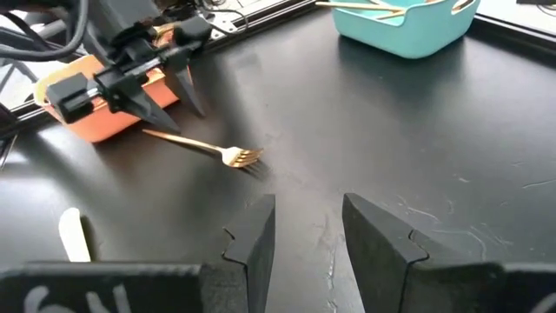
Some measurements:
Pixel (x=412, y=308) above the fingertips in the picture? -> no
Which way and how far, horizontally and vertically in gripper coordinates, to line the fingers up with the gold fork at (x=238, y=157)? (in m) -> 0.062 to the left; 0.060 down
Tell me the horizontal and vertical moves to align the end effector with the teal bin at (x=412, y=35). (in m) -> 0.157 to the right; 0.077 up
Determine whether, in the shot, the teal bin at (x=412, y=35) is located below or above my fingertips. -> above
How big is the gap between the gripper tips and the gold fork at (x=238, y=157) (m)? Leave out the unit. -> 0.229
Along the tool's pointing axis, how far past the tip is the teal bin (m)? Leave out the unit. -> 0.299
